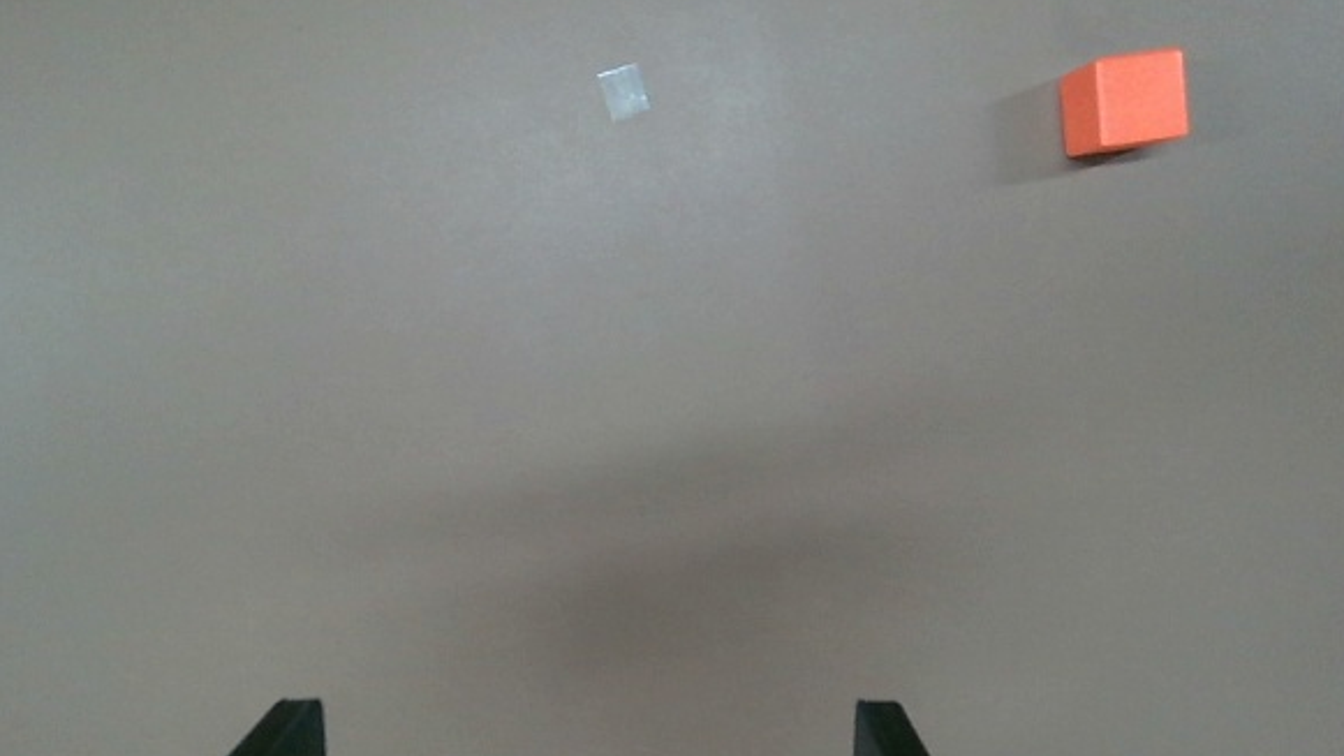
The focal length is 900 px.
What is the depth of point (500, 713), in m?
0.59
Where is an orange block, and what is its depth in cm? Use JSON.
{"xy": [1123, 102], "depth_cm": 49.6}
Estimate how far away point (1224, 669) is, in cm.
58.5
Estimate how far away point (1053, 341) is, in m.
0.56
